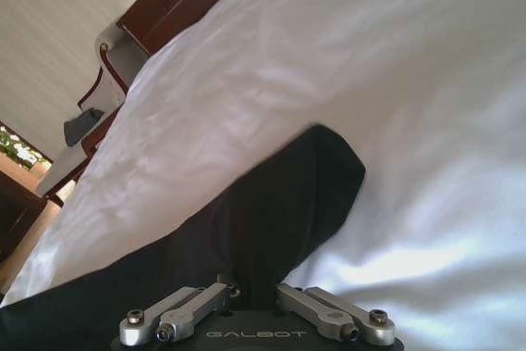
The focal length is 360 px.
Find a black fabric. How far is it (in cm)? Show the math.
Location: (77, 128)
Endpoints: (65, 139), (95, 108)
Size in pixels = √((95 - 65)² + (139 - 108)²) = 43 px
Actual size ≈ 44.4 cm
Depth = focal length · actual size / size in pixels = 360 · 44.4 / 43 = 371.7 cm
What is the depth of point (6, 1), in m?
3.283
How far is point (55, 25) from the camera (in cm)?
338.7
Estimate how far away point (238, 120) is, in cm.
50.2
